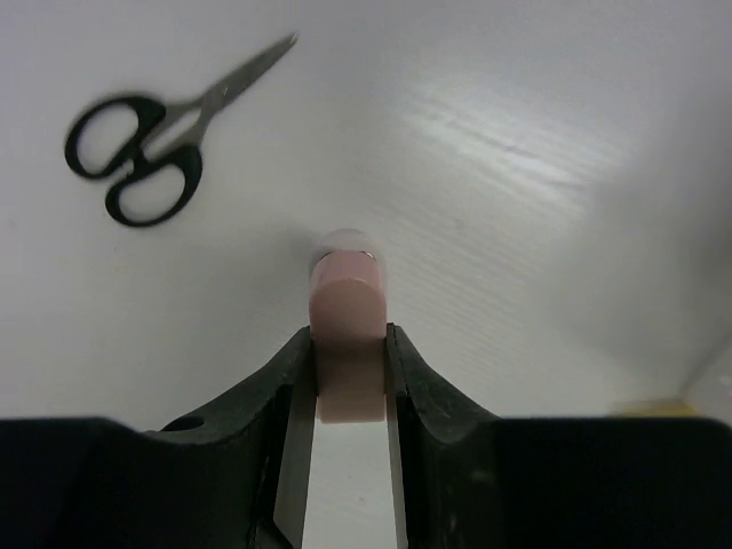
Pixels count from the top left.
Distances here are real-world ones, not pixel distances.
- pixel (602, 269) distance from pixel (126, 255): 234 millimetres
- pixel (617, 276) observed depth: 224 millimetres
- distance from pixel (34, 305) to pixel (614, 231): 290 millimetres
